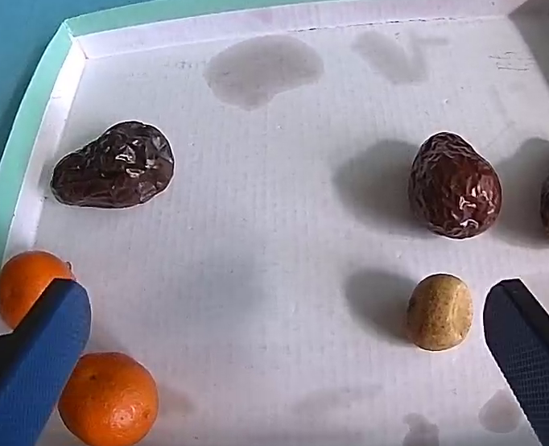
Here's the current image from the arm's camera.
1. Less than 10 centimetres between the lens and pixel column 290, row 84? Reply YES or NO.
NO
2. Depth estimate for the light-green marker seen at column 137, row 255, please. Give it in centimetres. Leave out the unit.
not found
3. Find the mint-rimmed tray and give the pixel.
column 9, row 188
4. Please identify which of pixel column 419, row 41 and the small brown fruit seen at column 439, row 311 is nearest the camera.
small brown fruit seen at column 439, row 311
